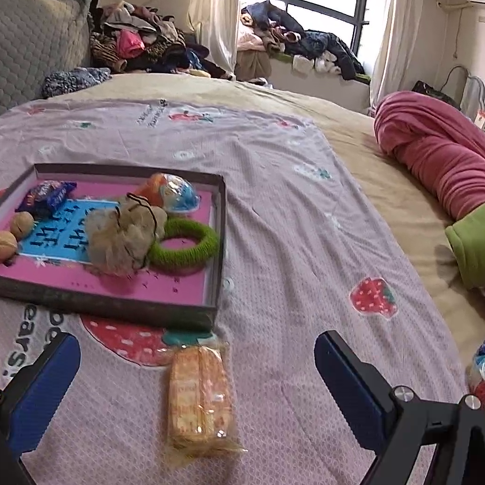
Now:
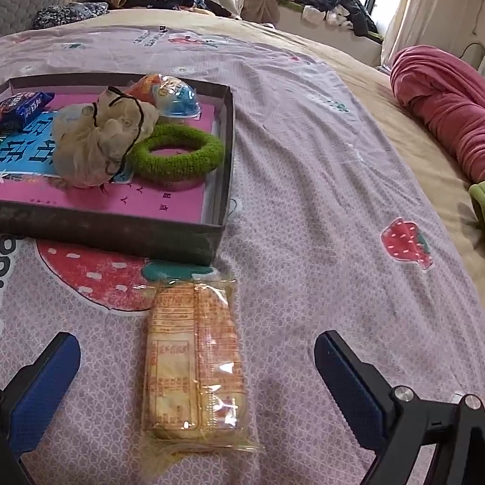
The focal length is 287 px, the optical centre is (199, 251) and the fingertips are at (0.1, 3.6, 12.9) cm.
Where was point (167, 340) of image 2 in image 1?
[182, 383]
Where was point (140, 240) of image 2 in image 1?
[159, 316]
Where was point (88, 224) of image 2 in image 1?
[119, 304]
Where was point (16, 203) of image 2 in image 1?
[61, 288]
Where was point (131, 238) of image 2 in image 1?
[153, 315]
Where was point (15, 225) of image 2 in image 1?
[60, 302]
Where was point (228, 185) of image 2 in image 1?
[221, 273]
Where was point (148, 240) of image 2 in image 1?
[165, 315]
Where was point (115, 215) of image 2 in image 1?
[140, 300]
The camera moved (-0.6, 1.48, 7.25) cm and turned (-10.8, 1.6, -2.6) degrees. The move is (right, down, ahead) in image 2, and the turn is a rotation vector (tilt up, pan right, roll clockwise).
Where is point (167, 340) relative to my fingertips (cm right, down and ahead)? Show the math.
In image 1: (182, 383)
Lens distortion: too large to triangulate
Depth by eye: about 11.8 cm
Right of the camera: about -1.4 cm
Down from the camera: about 3.8 cm
Offset = (right, down, depth) - fingertips = (-1.4, 3.8, 11.8) - (0.1, 3.6, 12.9) = (-1.5, 0.2, -1.1) cm
Would the fingertips close on that exact spot? yes
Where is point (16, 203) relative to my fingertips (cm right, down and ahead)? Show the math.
In image 1: (61, 288)
Lens distortion: too large to triangulate
Depth by eye: about 15.1 cm
Right of the camera: about -11.4 cm
Down from the camera: about -3.0 cm
Offset = (right, down, depth) - fingertips = (-11.4, -3.0, 15.1) - (0.1, 3.6, 12.9) = (-11.5, -6.6, 2.2) cm
Would the fingertips close on that exact spot? no
